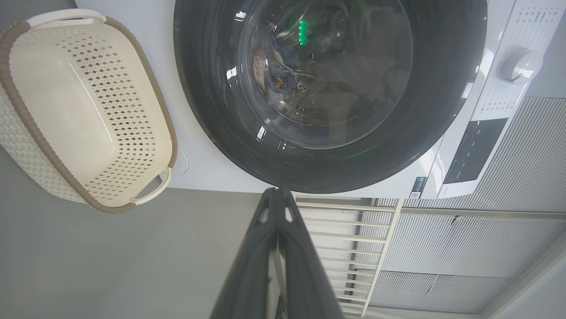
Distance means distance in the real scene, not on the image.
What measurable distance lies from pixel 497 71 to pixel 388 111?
0.559ft

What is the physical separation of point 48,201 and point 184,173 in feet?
0.84

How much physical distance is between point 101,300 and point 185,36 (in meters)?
0.54

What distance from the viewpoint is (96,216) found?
0.42 meters

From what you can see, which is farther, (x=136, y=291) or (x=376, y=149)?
(x=136, y=291)

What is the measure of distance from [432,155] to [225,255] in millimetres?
967

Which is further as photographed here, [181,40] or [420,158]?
[420,158]

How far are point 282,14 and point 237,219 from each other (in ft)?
3.40

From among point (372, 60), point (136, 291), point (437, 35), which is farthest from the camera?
point (136, 291)

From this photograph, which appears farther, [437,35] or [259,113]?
[259,113]

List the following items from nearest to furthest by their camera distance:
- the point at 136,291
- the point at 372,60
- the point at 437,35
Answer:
1. the point at 437,35
2. the point at 372,60
3. the point at 136,291

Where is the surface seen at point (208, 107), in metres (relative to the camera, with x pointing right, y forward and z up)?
(-0.134, 0.387, 0.086)

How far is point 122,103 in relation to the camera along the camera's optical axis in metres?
0.43

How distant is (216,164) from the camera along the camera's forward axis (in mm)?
517

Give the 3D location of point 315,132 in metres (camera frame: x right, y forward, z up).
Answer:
(0.066, 0.446, 0.048)

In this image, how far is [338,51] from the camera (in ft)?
1.26

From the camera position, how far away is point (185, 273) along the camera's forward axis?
72.1 cm

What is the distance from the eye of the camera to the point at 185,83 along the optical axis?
1.223 feet

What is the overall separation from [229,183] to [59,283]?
1.156 ft

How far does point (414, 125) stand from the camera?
36.3 cm

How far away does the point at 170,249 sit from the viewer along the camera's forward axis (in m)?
0.64

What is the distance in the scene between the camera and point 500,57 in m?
0.31

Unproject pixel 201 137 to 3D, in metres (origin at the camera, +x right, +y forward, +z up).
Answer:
(-0.180, 0.481, 0.041)
